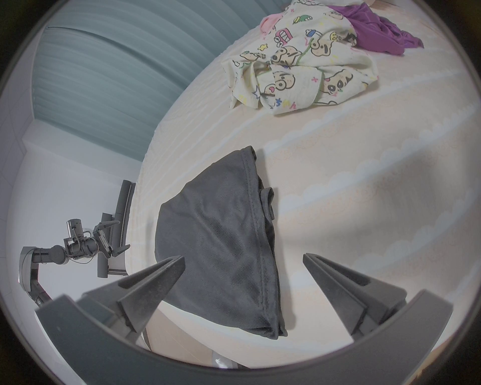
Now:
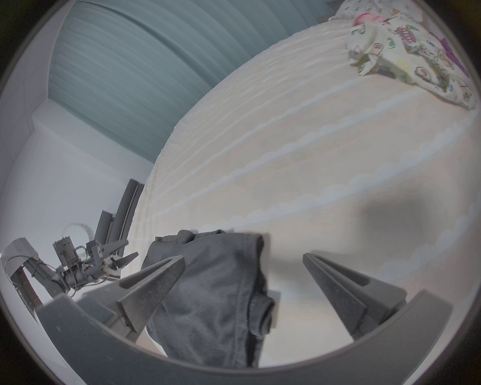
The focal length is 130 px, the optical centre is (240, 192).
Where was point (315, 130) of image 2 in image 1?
[193, 164]
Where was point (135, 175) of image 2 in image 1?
[127, 176]
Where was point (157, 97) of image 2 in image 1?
[137, 103]
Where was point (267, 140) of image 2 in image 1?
[181, 168]
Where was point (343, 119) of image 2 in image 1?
[203, 156]
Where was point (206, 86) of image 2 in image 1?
[178, 88]
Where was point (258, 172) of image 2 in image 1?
[175, 186]
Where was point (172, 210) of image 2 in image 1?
[150, 207]
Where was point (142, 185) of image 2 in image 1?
[134, 184]
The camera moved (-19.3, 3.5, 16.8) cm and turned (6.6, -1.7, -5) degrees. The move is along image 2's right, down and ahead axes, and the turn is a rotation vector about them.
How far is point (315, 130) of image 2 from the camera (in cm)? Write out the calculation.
In image 1: (193, 164)
Lens distortion: too large to triangulate
Estimated depth ~ 14.0 cm
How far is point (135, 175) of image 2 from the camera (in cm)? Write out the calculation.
In image 1: (127, 176)
Lens distortion: too large to triangulate
Estimated depth ~ 176.5 cm
